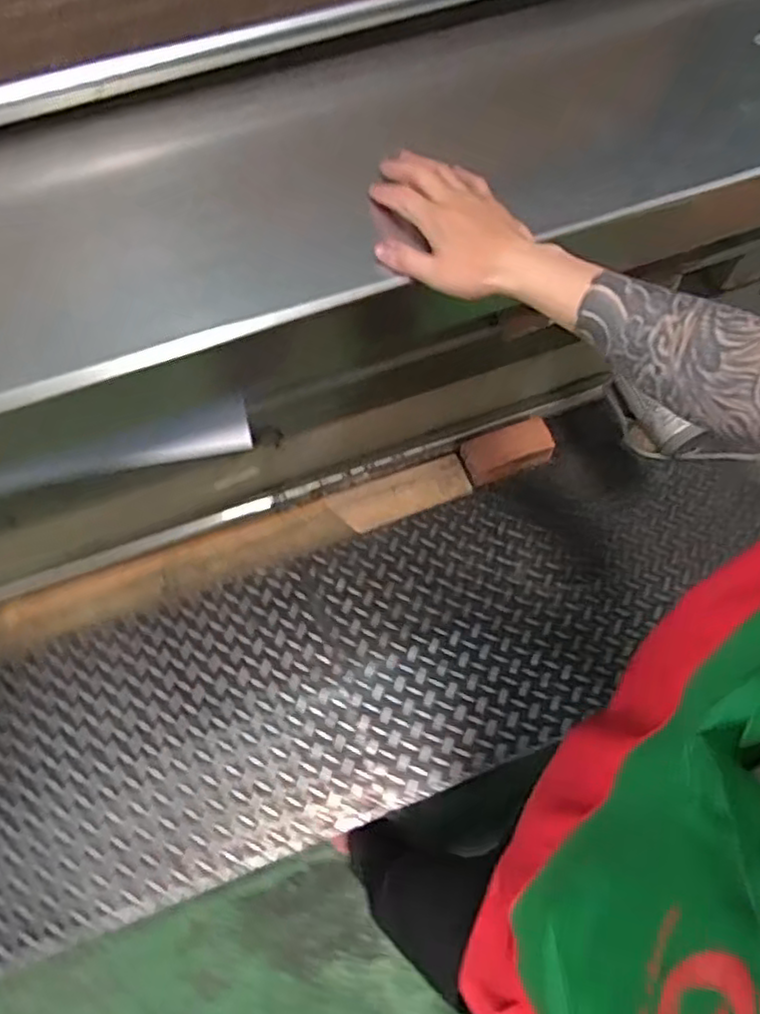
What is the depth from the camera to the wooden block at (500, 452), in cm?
137.5
